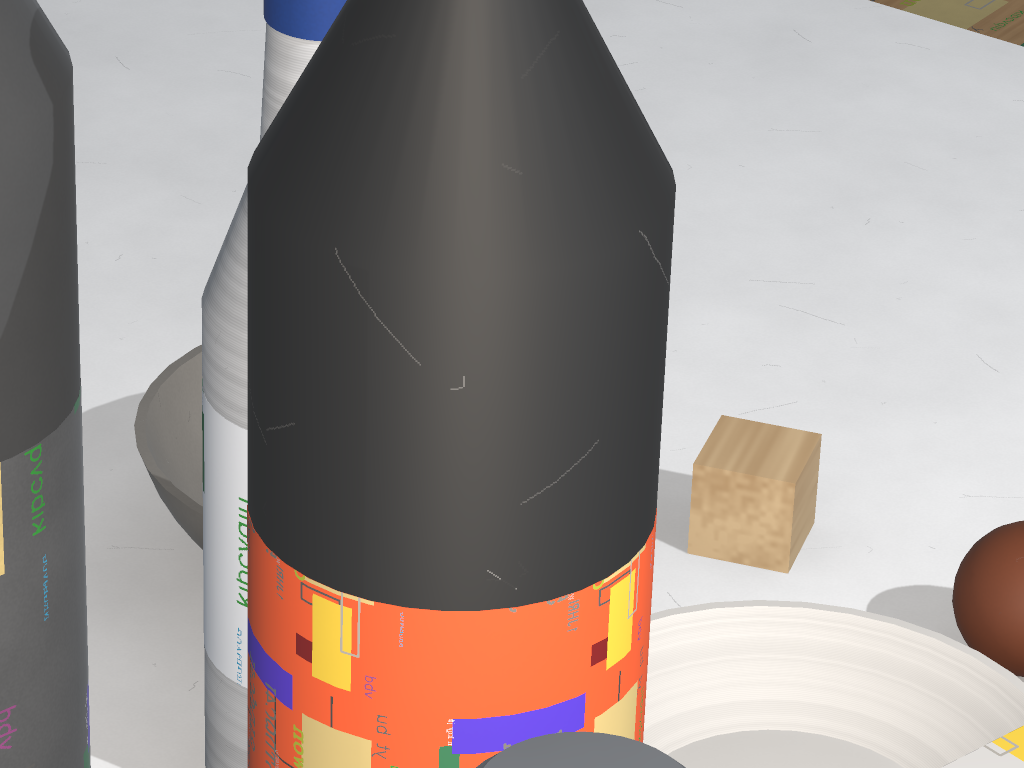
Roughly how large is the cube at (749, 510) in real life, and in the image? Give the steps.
Actual span ≈ 4.1 cm
Opposite edges: (740, 563), (766, 424)
Apparent span = sqrt((766 - 740)^2 + (563 - 424)^2) = 141 px
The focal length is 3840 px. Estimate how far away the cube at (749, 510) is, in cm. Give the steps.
Distance from the camera = focal length * actual span / apparent span = 3840 * 4.1 / 141 = 111.7 cm
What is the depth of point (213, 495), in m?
0.950
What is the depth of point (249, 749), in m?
0.847
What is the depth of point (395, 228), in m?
0.752
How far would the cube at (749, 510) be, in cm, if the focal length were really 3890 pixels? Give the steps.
Distance from the camera = focal length * actual span / apparent span = 3890 * 4.1 / 141 = 113.1 cm
